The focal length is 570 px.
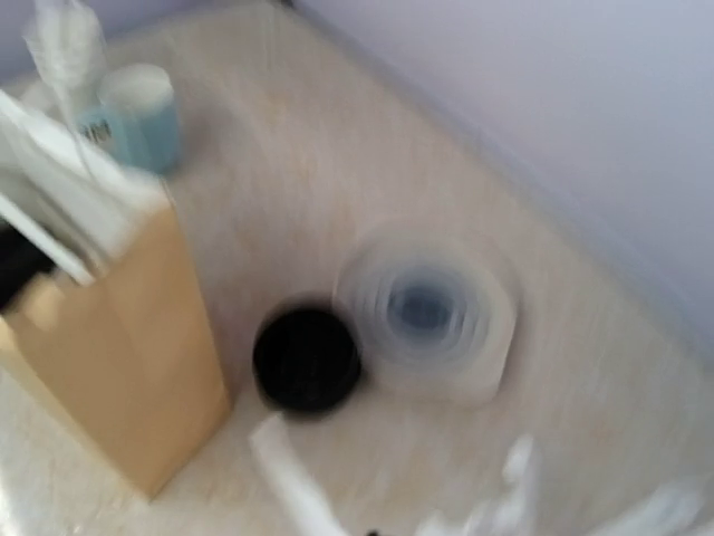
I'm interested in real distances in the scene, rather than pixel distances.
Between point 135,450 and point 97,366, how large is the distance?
0.113 metres

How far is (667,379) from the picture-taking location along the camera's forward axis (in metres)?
0.563

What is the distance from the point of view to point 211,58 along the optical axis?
2.799ft

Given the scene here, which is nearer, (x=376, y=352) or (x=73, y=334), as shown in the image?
(x=73, y=334)

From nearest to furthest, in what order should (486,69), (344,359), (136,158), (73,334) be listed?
(73,334) → (344,359) → (136,158) → (486,69)

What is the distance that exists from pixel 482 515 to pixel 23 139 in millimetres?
469

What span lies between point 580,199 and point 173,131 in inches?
19.67

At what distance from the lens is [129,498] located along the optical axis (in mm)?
449

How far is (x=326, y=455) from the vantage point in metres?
0.491

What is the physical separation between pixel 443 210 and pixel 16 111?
0.483m

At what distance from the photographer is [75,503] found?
440mm

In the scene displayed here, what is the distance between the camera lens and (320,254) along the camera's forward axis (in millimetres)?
629

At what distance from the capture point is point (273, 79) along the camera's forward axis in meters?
0.825

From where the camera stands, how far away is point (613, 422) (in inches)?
20.83

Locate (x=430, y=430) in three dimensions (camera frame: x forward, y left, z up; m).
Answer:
(0.513, -0.073, -0.150)

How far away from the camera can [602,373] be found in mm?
563

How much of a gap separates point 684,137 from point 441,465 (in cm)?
40.8

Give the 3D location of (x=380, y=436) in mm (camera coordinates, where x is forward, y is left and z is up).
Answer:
(506, -27, -152)

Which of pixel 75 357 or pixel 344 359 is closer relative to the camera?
pixel 75 357

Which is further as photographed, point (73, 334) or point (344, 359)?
point (344, 359)

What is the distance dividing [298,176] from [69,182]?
1.211 ft

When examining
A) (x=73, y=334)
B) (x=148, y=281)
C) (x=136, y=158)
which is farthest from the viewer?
(x=136, y=158)

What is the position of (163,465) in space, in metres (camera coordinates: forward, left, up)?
(0.436, 0.153, -0.159)
